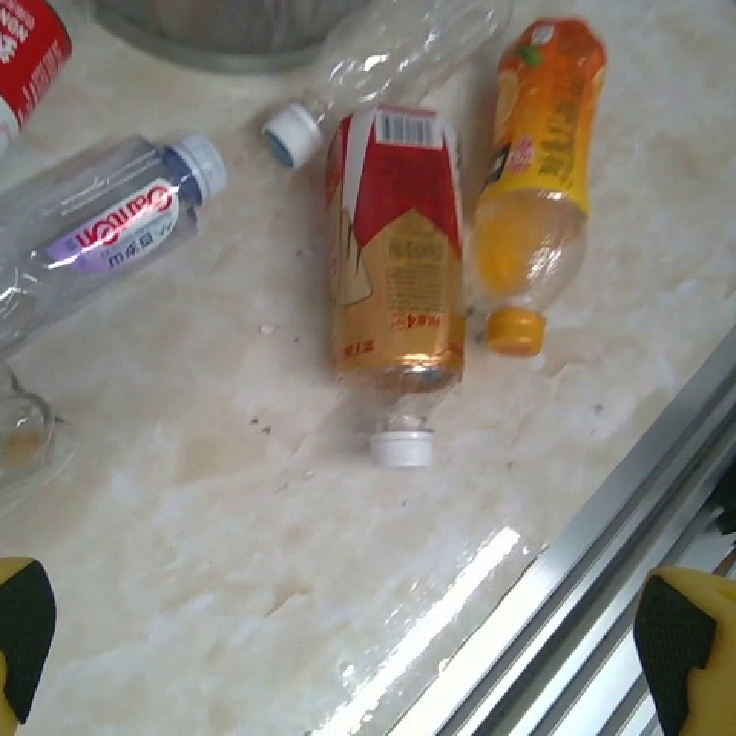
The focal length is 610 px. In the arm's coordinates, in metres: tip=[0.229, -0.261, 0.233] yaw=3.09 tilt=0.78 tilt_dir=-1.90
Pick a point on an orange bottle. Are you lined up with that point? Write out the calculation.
Orange bottle: at (531, 215)
Going straight down, the gripper lands at: (226, 564)
Error right in the image ≈ 0.146 m
Error up in the image ≈ 0.180 m
Image right, in the arm's axes = (cos(yaw), sin(yaw)) = (cos(3.09), sin(3.09)) = (-0.999, 0.052)
Image up, in the arm's axes = (-sin(yaw), cos(yaw)) = (-0.052, -0.999)
Move = error right · image right + error up · image up = 0.146 · (-0.999, 0.052) + 0.180 · (-0.052, -0.999) = (-0.155, -0.172) m
New position = tip + move = (0.229, -0.261) + (-0.155, -0.172) = (0.074, -0.433) m
Distance to move = √((-0.155)² + (-0.172)²) = 0.232 m
Lined up (within 0.02 m)? 0.232 ≥ 0.02, so no
